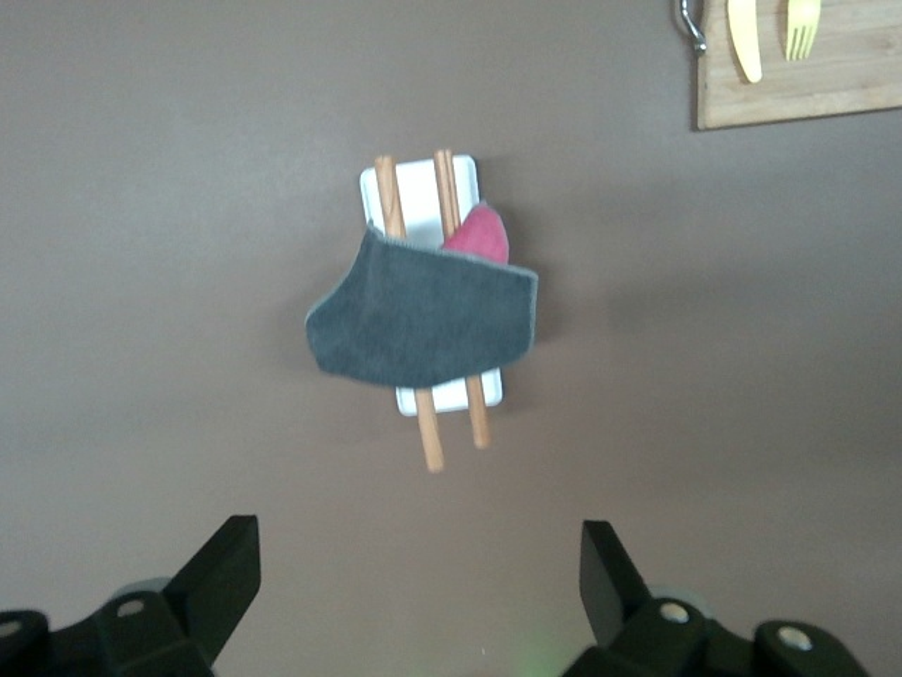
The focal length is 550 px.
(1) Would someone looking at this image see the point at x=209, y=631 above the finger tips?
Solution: no
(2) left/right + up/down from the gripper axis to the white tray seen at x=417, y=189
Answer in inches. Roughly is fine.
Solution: left: 1 in, up: 7 in
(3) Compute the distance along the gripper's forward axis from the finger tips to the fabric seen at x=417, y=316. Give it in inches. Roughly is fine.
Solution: around 10 in
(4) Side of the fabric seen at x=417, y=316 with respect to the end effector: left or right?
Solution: left
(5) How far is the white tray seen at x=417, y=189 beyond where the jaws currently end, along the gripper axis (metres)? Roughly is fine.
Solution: around 0.35 m
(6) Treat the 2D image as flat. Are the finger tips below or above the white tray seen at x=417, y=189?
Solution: below
